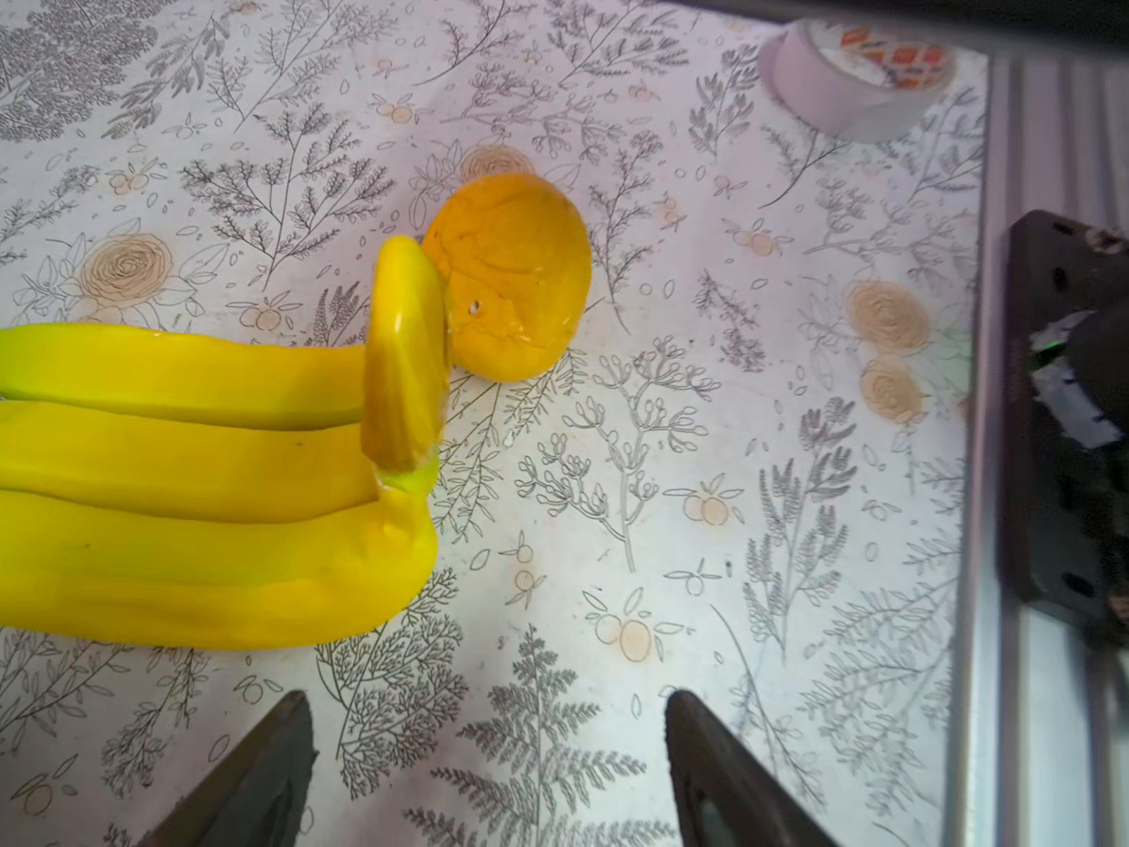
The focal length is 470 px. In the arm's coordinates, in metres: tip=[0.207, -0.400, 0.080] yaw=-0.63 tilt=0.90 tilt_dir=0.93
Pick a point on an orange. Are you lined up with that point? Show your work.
Orange: pixel (505, 242)
Where the gripper would land if lowered straight down: (487, 700)
Gap right in the image ≈ 0.005 m
Gap up in the image ≈ 0.125 m
Image right, in the arm's axes = (cos(yaw), sin(yaw)) = (cos(-0.63), sin(-0.63)) = (0.808, -0.589)
Image up, in the arm's axes = (-sin(yaw), cos(yaw)) = (0.589, 0.808)
Move = gap right × image right + gap up × image up = 0.005 × (0.808, -0.589) + 0.125 × (0.589, 0.808) = (0.078, 0.098) m
Goal = tip + move = (0.207, -0.400) + (0.078, 0.098) = (0.285, -0.302) m
Length of the move = √(0.078² + 0.098²) = 0.125 m
Lined up (within 0.02 m)? 0.125 ≥ 0.02, so no
